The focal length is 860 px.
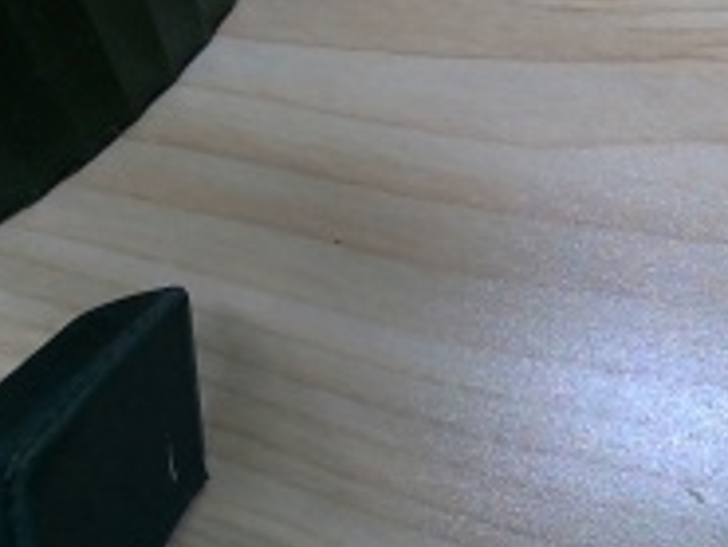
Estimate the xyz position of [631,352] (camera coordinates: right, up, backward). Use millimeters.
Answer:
(34, -10, -106)

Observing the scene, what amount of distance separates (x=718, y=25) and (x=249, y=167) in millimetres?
76

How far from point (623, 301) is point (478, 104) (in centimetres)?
3.8

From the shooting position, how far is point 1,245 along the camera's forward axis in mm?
124

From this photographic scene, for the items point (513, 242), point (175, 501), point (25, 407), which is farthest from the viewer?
point (513, 242)

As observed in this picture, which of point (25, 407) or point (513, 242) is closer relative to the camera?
point (25, 407)

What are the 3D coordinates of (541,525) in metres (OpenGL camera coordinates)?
(0.021, -0.029, -0.097)

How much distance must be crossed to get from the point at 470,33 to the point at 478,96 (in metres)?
0.01

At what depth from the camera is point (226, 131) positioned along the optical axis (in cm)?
12.9

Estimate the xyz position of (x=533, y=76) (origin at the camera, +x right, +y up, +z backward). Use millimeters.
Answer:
(26, 30, -129)

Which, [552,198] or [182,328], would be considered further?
[552,198]

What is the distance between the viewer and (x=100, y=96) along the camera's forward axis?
0.397 ft

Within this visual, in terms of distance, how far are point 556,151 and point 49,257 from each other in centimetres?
7.2

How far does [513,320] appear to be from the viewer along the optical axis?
0.11 m

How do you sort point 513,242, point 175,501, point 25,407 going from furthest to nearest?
1. point 513,242
2. point 175,501
3. point 25,407

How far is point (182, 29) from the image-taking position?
128mm

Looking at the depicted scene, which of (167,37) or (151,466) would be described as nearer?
(151,466)

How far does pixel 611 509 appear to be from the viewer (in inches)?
3.82

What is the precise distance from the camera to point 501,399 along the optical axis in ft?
0.34

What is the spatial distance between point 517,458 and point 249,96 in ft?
0.22

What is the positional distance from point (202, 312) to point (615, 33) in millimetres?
76

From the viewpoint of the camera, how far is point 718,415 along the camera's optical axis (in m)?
0.10

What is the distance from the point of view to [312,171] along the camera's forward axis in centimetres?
12.4
